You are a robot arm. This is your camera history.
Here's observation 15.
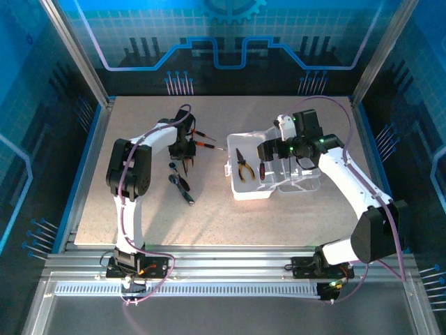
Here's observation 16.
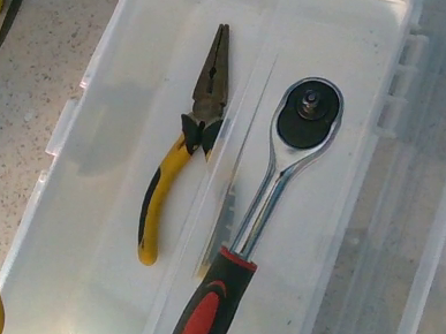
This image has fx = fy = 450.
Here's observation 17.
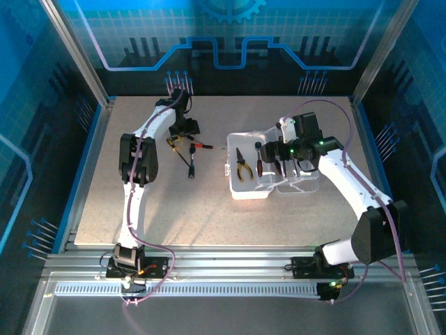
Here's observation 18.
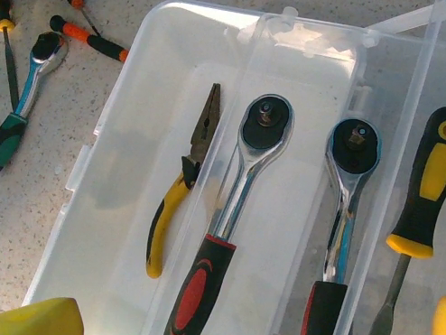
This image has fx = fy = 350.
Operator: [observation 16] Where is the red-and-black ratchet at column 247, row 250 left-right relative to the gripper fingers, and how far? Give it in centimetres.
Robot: 1.1 right
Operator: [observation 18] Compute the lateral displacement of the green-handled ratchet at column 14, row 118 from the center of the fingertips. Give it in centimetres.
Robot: 22.4 left
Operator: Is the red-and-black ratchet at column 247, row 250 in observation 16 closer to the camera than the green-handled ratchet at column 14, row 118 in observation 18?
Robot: yes
